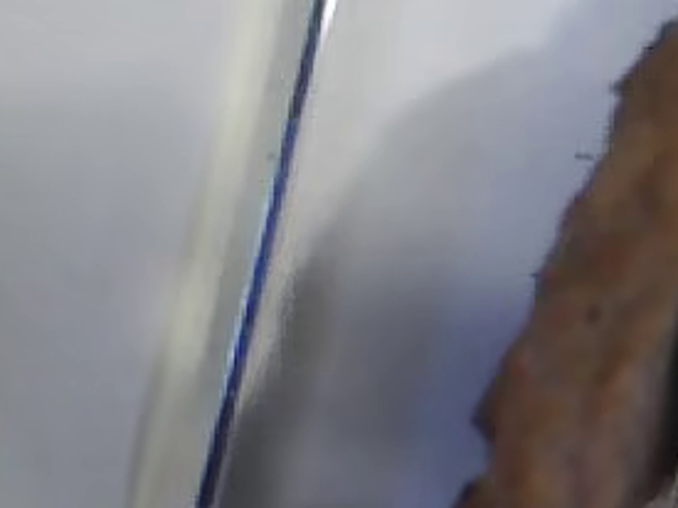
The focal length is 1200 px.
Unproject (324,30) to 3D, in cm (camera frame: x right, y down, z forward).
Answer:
(-0.2, -3.6, 19.8)

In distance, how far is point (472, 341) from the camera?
0.193 metres

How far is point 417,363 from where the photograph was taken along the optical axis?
0.642 feet

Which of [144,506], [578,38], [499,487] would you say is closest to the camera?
[499,487]

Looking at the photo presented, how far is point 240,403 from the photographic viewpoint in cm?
20.4

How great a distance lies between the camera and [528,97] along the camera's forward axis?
0.189 m

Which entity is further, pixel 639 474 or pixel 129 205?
pixel 129 205

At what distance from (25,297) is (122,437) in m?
0.029

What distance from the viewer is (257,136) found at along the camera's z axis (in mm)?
201

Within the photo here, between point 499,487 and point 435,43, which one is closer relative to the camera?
point 499,487

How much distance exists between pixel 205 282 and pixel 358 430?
35 millimetres

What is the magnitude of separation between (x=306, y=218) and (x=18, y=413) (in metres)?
0.060

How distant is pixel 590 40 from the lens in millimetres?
186

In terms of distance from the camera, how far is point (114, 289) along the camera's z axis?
0.208m

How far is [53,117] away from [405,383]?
73 millimetres

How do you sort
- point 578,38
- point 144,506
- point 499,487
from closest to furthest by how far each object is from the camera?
1. point 499,487
2. point 578,38
3. point 144,506

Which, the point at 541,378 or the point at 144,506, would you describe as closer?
the point at 541,378

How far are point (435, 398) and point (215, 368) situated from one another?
37 mm

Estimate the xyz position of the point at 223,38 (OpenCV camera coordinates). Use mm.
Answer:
(-18, -34, 201)

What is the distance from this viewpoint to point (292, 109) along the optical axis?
0.199 metres

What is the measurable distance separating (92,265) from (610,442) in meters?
0.124

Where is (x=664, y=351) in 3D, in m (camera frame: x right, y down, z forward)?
(0.029, 0.009, 0.106)

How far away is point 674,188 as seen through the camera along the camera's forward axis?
0.107 metres
